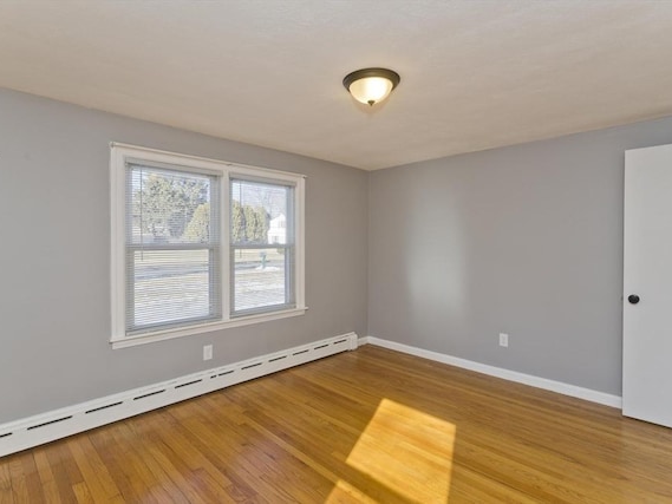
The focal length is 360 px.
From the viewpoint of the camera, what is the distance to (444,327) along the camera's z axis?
13.9 feet

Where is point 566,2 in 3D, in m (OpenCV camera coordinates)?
(0.98, -1.06, 1.55)

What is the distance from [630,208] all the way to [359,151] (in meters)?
2.48

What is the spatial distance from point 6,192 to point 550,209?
4.37 metres

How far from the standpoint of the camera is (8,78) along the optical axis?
7.29 feet

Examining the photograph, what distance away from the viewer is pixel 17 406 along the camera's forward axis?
2.40m

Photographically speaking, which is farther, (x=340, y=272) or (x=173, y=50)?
(x=340, y=272)

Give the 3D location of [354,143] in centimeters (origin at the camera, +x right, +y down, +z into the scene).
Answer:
(19, -111, 368)

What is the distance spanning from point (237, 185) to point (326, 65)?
183cm

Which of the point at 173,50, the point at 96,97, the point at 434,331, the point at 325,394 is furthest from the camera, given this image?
the point at 434,331

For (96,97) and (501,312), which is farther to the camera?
(501,312)

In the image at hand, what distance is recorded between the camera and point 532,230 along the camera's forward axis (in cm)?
359

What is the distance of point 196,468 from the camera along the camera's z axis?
7.38 ft

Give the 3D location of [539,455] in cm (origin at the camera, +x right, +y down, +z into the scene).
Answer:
(134, 134, 240)

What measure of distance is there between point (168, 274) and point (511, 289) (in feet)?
10.9

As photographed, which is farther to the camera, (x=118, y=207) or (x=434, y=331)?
(x=434, y=331)

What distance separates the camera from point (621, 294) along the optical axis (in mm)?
3085

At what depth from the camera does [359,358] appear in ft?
14.5

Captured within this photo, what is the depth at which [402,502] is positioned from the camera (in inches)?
77.4

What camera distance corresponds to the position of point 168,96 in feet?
8.19

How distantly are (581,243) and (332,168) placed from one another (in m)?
2.76

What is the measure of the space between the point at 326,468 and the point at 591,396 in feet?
8.24

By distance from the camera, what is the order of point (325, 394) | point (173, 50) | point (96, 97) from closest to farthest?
point (173, 50)
point (96, 97)
point (325, 394)
